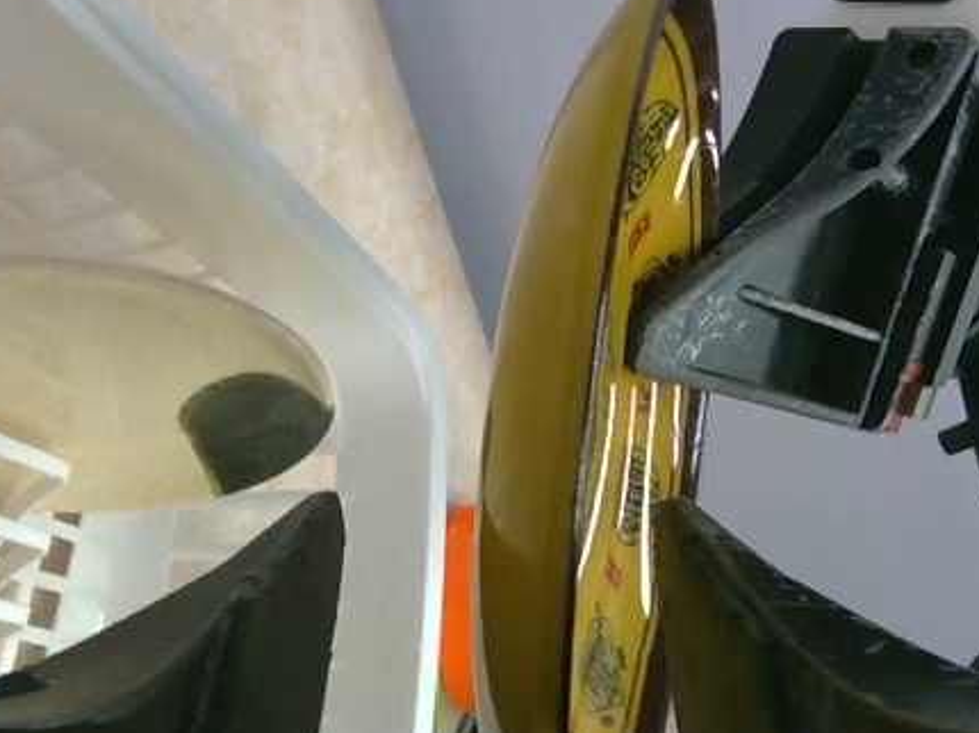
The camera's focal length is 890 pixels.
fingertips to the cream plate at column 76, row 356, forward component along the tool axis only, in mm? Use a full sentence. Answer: The axial distance from the jaws to the cream plate is 88mm.
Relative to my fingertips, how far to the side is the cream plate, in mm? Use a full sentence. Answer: Seen from the wrist camera, the cream plate is offset from the fingertips by 120mm to the left.
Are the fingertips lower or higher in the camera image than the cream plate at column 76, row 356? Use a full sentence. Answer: In the camera image, the fingertips appear lower than the cream plate at column 76, row 356.
